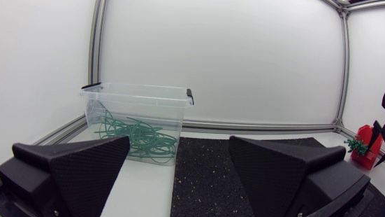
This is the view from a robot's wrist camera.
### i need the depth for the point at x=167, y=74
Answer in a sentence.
The point at x=167, y=74 has a depth from the camera of 23.6 inches.

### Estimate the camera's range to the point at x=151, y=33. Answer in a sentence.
Along the camera's viewing axis, the point at x=151, y=33 is 21.7 inches out.

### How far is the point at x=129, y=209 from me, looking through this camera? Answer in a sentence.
Seen from the camera, the point at x=129, y=209 lies at a depth of 8.7 inches.

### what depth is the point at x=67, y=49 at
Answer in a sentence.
The distance from the camera to the point at x=67, y=49 is 14.7 inches.

